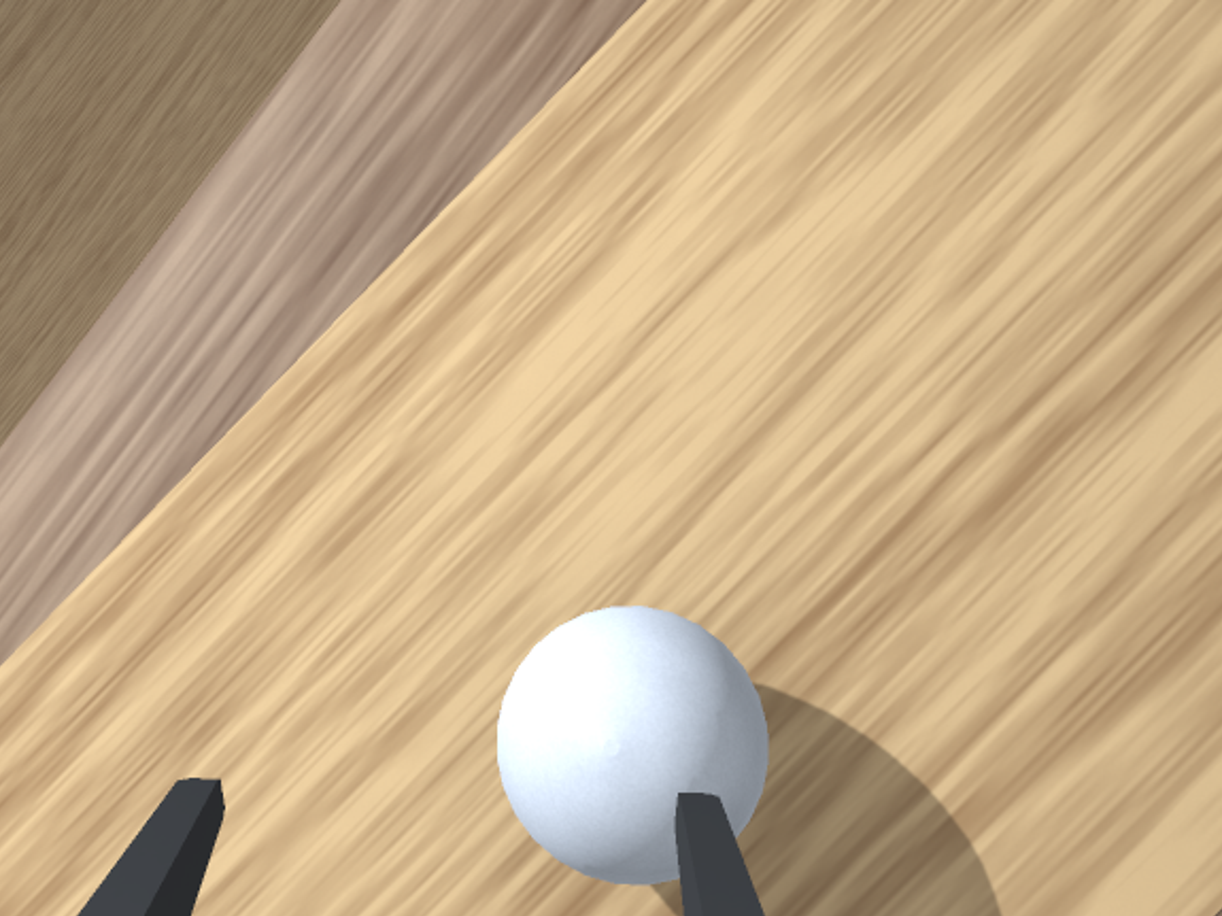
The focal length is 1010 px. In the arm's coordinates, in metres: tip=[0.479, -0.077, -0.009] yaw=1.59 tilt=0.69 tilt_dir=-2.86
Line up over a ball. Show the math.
Ball: pixel (628, 740)
Going straight down, the gripper lands at: (571, 761)
Offset right in the image ~ 0.010 m
Offset up in the image ~ 0.005 m
Image right, in the arm's axes = (cos(yaw), sin(yaw)) = (cos(1.59), sin(1.59)) = (-0.019, 1.000)
Image up, in the arm's axes = (-sin(yaw), cos(yaw)) = (-1.000, -0.019)
Move = offset right * image right + offset up * image up = 0.010 * (-0.019, 1.000) + 0.005 * (-1.000, -0.019) = (-0.005, 0.010) m
Goal = tip + move = (0.479, -0.077) + (-0.005, 0.010) = (0.474, -0.067) m
Length of the move = sqrt((-0.005)**2 + 0.010**2) = 0.011 m
Lined up to begin with (within 0.02 m)? 0.011 < 0.02, so yes
